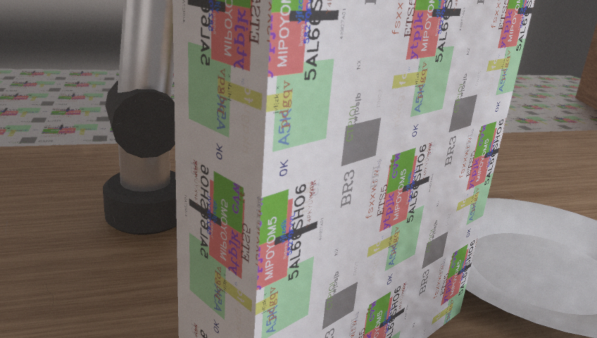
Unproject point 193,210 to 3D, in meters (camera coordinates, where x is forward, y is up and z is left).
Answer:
(0.220, -0.018, 0.045)

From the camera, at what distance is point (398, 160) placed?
0.24 metres

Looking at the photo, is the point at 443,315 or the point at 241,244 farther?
the point at 443,315

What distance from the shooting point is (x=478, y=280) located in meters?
0.39

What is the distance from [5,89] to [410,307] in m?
4.05

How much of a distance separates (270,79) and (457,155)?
0.493 feet

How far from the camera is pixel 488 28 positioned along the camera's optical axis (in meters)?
0.26

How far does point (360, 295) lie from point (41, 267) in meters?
0.25

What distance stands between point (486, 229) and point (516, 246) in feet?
0.10

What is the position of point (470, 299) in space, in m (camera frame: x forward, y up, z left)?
(0.380, -0.097, -0.128)

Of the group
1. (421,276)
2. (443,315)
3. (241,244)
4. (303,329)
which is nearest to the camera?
(241,244)

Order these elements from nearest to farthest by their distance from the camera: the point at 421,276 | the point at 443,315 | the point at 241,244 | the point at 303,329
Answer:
1. the point at 241,244
2. the point at 303,329
3. the point at 421,276
4. the point at 443,315

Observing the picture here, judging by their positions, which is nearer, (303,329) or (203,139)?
(203,139)

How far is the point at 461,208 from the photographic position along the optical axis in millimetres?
306

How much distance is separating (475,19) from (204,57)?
13.6 cm

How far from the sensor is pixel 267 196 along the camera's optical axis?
0.18 m

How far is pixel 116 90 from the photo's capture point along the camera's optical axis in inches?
16.35

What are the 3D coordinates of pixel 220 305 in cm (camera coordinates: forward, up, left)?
(22.1, -5.9, 3.4)

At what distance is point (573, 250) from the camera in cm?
45.3

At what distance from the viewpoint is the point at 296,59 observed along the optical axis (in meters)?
0.17

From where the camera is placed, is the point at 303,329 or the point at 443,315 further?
the point at 443,315

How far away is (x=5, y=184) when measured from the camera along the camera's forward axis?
1.630ft

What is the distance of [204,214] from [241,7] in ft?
0.29
